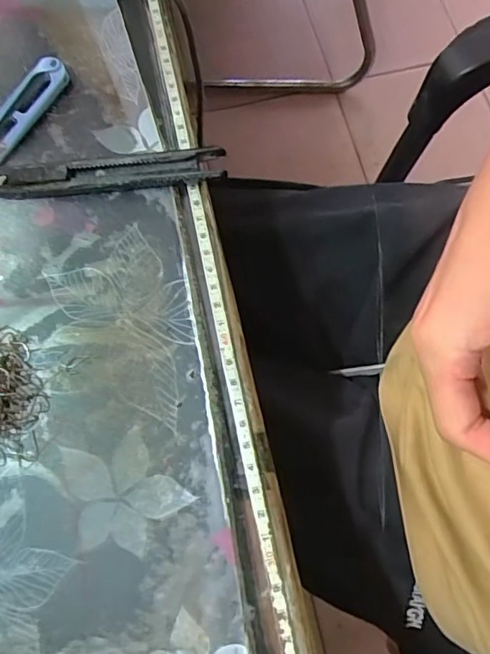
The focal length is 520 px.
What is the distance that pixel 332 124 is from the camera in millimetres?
1040

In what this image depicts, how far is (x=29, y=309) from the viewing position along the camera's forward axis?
0.263m

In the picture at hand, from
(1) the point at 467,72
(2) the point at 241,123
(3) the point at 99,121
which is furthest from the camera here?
(2) the point at 241,123

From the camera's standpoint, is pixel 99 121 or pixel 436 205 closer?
pixel 99 121

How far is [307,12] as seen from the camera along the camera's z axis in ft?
3.587

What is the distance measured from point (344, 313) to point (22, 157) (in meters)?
0.227

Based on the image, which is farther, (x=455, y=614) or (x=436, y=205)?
(x=436, y=205)

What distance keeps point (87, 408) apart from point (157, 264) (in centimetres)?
7.9

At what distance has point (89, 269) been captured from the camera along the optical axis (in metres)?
0.268

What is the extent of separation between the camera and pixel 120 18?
0.308 m

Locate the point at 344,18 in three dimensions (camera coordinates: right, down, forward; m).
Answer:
(0.214, -0.665, 1.092)

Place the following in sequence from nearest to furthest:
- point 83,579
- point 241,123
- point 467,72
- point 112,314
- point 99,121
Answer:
point 83,579 < point 112,314 < point 99,121 < point 467,72 < point 241,123

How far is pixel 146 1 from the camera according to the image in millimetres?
318

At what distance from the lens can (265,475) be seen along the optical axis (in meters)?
0.240

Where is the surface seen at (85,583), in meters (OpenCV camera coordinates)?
(-0.069, 0.110, 0.230)

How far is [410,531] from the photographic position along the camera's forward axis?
0.318 meters

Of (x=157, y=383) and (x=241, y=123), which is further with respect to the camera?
(x=241, y=123)

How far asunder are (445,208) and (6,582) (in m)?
0.350

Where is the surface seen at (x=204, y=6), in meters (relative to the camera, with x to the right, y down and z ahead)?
(-0.083, -0.662, 1.046)

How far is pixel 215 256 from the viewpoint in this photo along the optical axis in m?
0.269

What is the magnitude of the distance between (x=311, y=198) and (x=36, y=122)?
193 millimetres

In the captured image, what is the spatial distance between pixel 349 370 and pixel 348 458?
3.39 inches

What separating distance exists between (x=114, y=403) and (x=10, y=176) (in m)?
0.134
